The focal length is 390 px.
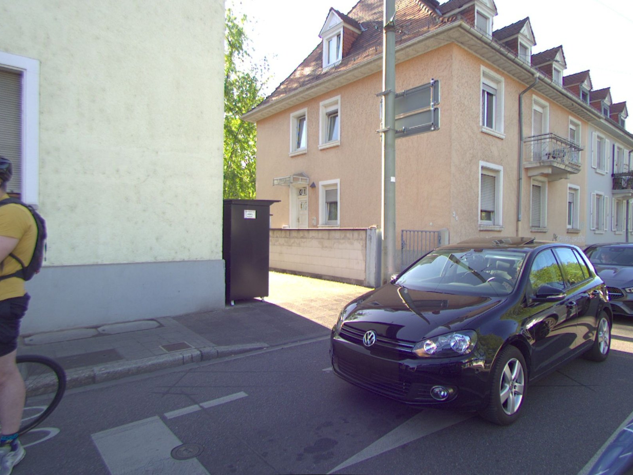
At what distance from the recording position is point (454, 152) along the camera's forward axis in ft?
39.7

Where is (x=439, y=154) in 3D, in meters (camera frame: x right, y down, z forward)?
(3.89, -2.51, 12.39)

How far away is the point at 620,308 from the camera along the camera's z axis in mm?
7059

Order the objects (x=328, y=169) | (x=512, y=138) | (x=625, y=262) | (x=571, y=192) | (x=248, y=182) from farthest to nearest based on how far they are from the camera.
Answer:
1. (x=248, y=182)
2. (x=571, y=192)
3. (x=328, y=169)
4. (x=512, y=138)
5. (x=625, y=262)

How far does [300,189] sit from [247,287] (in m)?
11.5

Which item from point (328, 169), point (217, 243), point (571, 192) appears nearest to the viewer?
point (217, 243)

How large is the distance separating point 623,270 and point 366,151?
30.2 feet

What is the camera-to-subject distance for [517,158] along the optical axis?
14827 millimetres

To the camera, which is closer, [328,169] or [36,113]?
[36,113]

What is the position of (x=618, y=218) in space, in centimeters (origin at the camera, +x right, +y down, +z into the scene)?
(1823, -110, 2351)

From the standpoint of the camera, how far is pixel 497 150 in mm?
13771

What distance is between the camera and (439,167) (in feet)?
40.6

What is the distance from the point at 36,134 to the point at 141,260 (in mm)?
2219

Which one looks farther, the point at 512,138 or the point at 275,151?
the point at 275,151

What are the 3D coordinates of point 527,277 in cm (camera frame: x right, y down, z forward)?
(233, 43, 433)

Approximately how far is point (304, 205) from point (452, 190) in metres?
7.90

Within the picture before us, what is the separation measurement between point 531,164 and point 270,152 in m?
11.8

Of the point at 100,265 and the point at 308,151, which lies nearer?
the point at 100,265

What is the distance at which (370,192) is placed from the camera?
48.1 ft

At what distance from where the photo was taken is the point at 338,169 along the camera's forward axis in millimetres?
15971

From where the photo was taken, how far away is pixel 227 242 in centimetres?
769

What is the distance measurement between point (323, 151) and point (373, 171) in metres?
3.00

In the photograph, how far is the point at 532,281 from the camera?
3.79 metres
